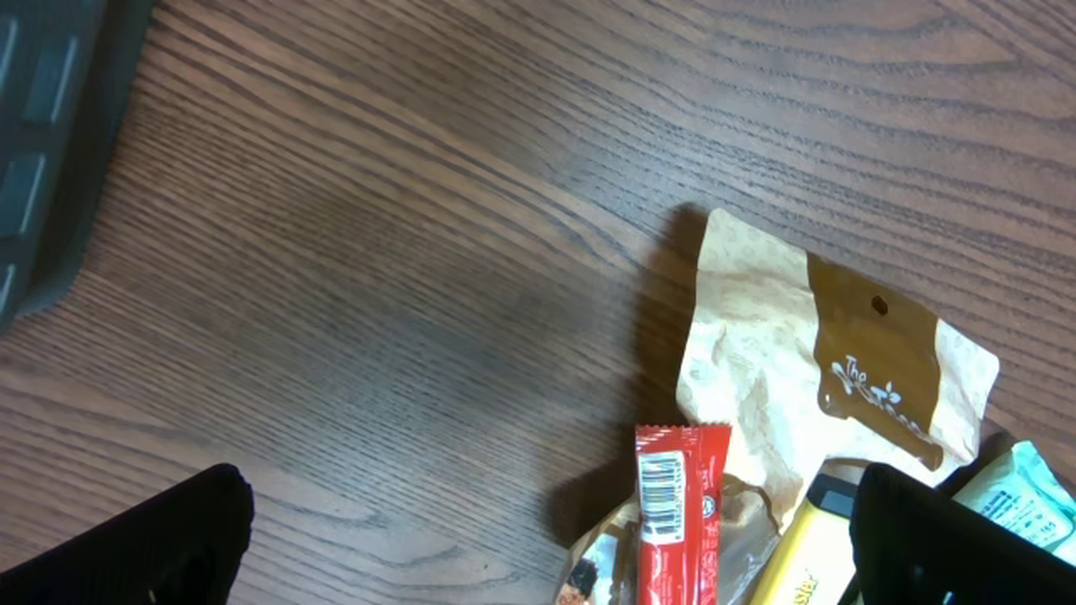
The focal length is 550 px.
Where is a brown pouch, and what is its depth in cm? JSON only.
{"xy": [838, 377], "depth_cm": 18.5}
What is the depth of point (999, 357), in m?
0.232
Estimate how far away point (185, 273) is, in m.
0.215
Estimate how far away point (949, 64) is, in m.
0.205
